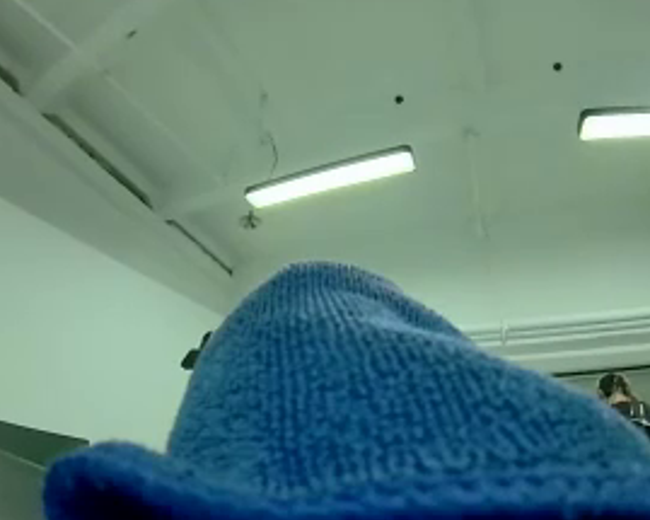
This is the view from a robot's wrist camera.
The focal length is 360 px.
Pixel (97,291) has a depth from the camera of 2.476 meters.
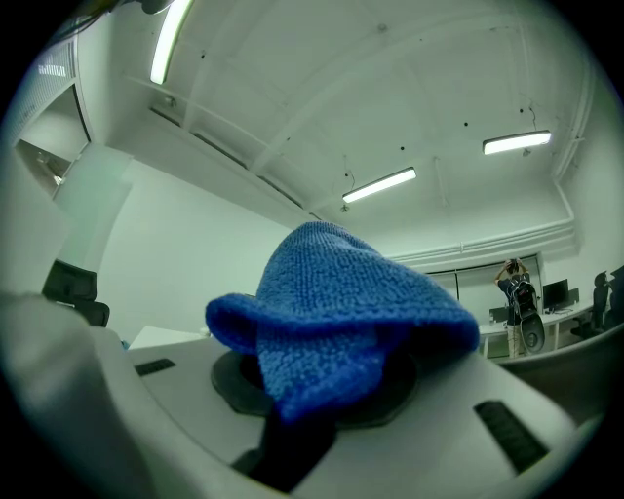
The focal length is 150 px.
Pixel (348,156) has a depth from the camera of 2.224 meters.
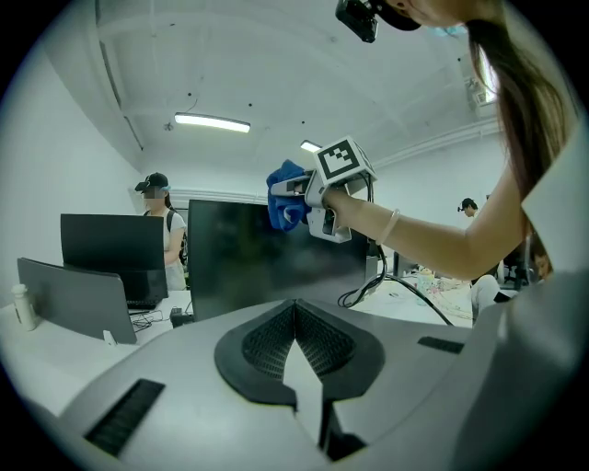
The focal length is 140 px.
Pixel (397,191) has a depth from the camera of 2.653 meters.
